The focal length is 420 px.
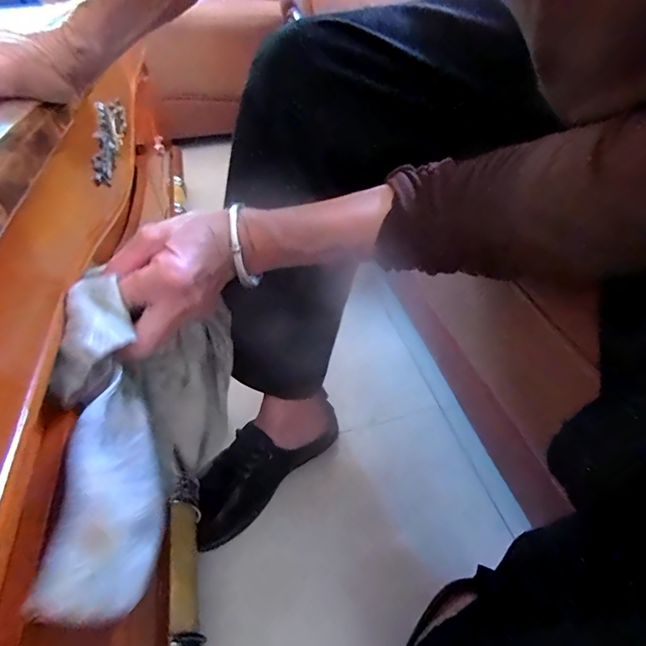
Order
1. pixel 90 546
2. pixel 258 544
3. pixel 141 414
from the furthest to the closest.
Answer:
pixel 258 544
pixel 141 414
pixel 90 546

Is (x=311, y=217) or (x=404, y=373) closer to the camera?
(x=311, y=217)

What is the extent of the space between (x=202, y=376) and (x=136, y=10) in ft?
0.99

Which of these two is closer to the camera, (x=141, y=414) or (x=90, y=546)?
(x=90, y=546)

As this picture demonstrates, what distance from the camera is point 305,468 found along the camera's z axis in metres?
0.60

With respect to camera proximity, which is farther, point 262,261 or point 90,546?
point 262,261

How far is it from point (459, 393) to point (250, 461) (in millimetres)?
305

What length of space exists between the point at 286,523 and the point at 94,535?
390 millimetres

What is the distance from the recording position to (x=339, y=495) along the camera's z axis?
1.896 ft

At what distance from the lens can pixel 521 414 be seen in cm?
43.3

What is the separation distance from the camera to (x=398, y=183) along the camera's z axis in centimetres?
32.8

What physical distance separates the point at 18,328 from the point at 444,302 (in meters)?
0.53

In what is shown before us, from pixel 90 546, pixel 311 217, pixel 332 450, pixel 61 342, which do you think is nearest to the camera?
pixel 90 546

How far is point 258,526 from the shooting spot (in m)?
0.55

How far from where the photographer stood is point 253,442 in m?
0.52

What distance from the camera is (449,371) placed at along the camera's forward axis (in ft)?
2.05

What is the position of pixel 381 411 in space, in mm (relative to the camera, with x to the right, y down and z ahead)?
(89, 135, 643)

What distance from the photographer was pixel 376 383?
26.15 inches

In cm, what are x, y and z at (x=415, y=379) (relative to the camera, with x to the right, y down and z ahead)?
(14.5, 8.8, 65.6)

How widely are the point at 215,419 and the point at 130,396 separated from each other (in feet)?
0.42

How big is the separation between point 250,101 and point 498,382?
388 millimetres

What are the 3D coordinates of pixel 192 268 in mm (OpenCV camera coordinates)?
(-95, -39, 305)

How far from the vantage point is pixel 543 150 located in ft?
0.92
